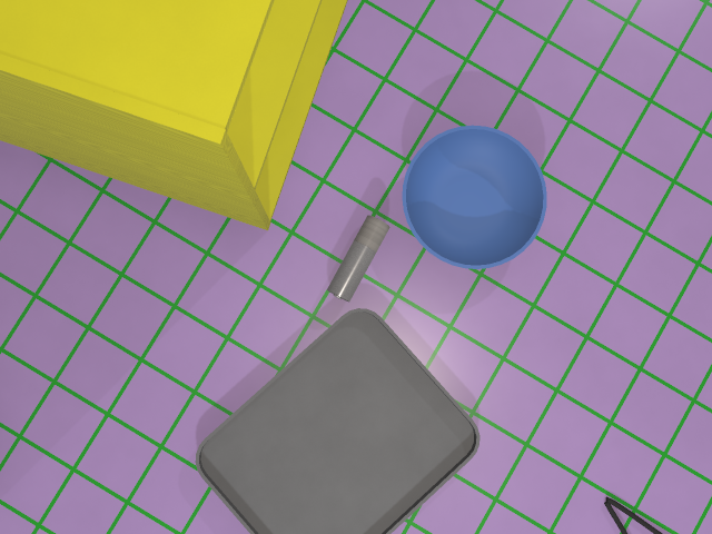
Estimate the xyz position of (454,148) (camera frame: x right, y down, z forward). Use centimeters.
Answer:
(8.1, -9.8, 61.5)

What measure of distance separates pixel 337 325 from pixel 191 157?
0.830 ft

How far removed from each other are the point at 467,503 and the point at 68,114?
0.423m

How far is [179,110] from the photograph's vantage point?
33.2cm

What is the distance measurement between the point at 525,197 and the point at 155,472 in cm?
37.5

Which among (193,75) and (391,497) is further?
(391,497)

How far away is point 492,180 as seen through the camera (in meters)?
0.623

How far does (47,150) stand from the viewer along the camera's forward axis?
573 millimetres

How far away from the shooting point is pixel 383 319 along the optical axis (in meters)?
0.600

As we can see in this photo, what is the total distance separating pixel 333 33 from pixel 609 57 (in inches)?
9.33

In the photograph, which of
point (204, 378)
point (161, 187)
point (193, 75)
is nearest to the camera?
point (193, 75)

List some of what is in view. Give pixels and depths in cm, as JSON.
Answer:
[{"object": "bowl", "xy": [474, 197], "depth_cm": 62.1}, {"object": "battery", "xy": [358, 258], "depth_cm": 59.5}, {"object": "tray", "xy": [339, 437], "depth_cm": 60.0}]

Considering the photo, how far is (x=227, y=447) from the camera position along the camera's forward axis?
1.953ft

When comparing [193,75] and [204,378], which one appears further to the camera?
[204,378]

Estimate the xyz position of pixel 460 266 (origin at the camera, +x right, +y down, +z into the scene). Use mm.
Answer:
(82, 0, 591)

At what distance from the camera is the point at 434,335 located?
61.3 centimetres

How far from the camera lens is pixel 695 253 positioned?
2.063ft

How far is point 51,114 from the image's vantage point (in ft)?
1.311
